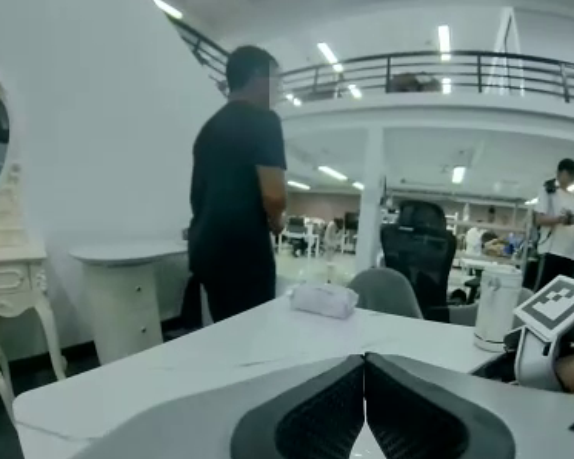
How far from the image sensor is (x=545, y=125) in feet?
5.445

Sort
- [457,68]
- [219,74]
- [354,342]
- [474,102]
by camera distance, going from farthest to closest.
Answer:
[219,74], [457,68], [474,102], [354,342]

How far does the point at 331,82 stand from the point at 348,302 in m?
4.394

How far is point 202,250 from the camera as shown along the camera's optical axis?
897 millimetres

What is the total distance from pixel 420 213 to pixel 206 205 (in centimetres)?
104.6

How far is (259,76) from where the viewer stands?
3.001 ft

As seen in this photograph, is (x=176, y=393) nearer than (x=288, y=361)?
Yes

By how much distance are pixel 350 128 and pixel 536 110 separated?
8.702 feet

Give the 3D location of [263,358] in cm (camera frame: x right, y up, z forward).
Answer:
(-5.1, -23.3, 40.3)

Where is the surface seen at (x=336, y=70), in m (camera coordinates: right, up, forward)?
(0.745, 2.952, 3.797)

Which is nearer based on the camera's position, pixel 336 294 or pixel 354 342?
pixel 354 342

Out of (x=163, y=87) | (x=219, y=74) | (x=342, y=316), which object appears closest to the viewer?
(x=342, y=316)

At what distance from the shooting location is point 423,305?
3.494ft

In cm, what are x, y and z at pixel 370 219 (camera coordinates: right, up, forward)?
(112.4, 14.6, 304.1)

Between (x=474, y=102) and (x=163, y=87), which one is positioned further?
(x=474, y=102)

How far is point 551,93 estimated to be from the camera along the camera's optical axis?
1.677m

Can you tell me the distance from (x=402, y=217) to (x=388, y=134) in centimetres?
263.5

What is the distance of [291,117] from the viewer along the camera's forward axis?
3876mm

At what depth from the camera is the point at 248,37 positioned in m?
5.042

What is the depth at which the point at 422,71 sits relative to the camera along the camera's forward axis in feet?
9.684

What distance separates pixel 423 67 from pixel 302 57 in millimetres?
4275

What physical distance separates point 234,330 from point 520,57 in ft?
15.128

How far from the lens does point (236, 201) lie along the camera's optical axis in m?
0.832
